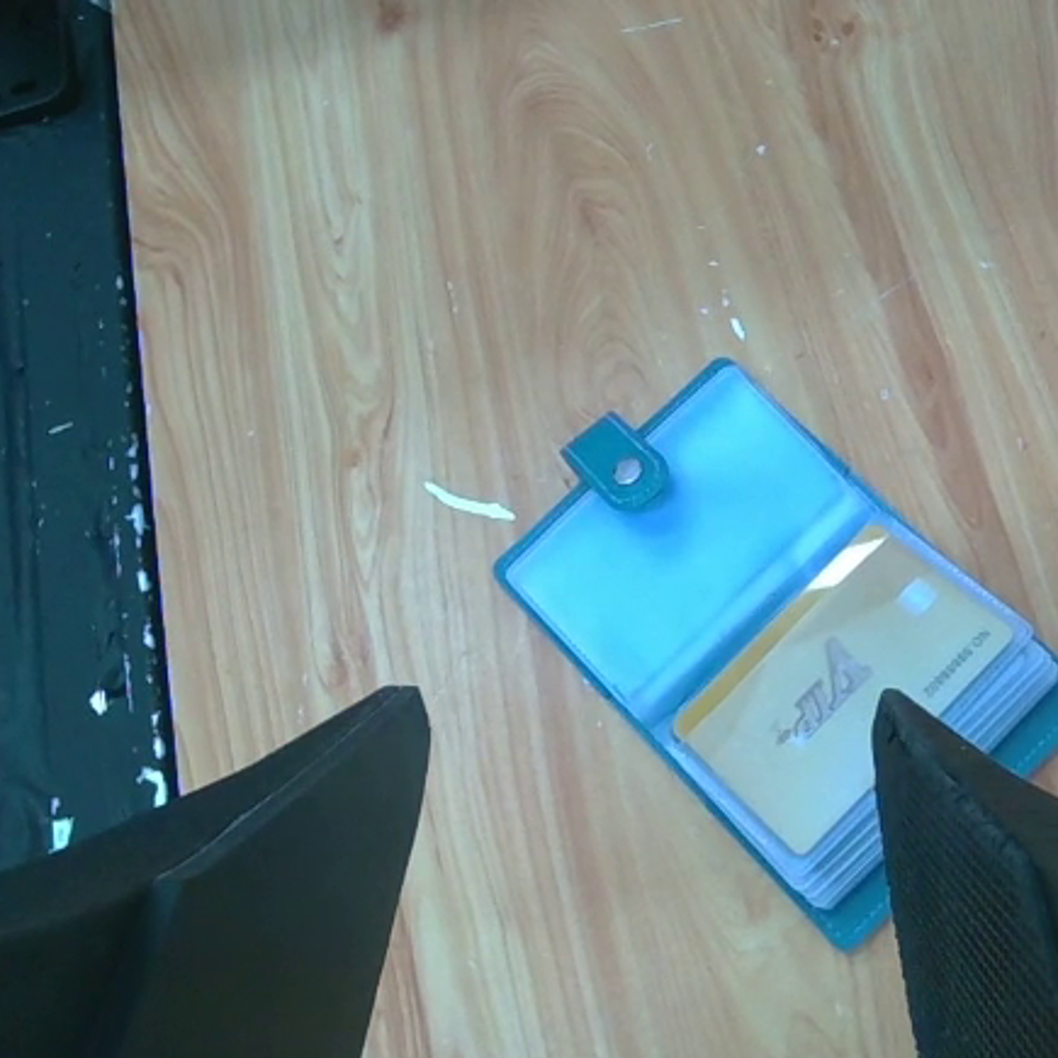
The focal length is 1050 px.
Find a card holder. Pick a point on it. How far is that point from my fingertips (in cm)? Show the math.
Where the fingertips would meet: pixel (636, 715), depth ≈ 14.9 cm
Card holder: pixel (721, 529), depth ≈ 31.8 cm
Ahead = object depth - fingertip depth = 31.8 - 14.9 = 16.9 cm
Right of the fingertips ≈ 1.9 cm
Down from the fingertips ≈ -3.4 cm
Straight-line distance = √(ahead² + right² + down²) = √(16.9² + 1.9² + (-3.4)²) = 17.3 cm
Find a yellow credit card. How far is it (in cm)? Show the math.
Location: (884, 626)
Edge pixels: (736, 791), (949, 577)
Size in pixels = √((949 - 736)² + (791 - 577)²) = 302 px
Real size ≈ 8.5 cm
Distance from the camera = focal length · real size / size in pixels = 1050 · 8.5 / 302 = 29.6 cm
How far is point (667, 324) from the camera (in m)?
0.35
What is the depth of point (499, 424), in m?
0.35
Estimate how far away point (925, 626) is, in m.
0.29
